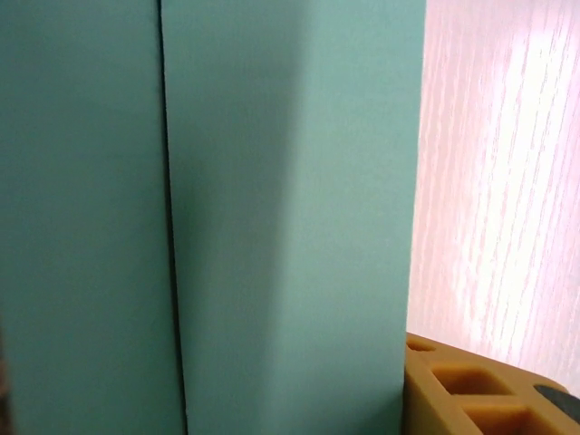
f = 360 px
Can you tell me whether point column 563, row 109 or point column 315, row 331 is closer to the camera?
A. point column 563, row 109
B. point column 315, row 331
-> B
How far is point column 314, row 292 from me, looking through this camera?
A. 138 millimetres
B. 66 millimetres
-> B
How far apart are point column 492, row 25 and point column 436, row 142 in real space, point to point?
A. 31 millimetres
B. 53 millimetres
-> B
How far is point column 315, row 331 from point column 389, row 213?
A. 89 millimetres
B. 26 millimetres
C. 14 millimetres
D. 48 millimetres
-> B
Which one is more in the foreground, point column 492, row 25 or point column 126, row 372?
A. point column 126, row 372
B. point column 492, row 25
-> A
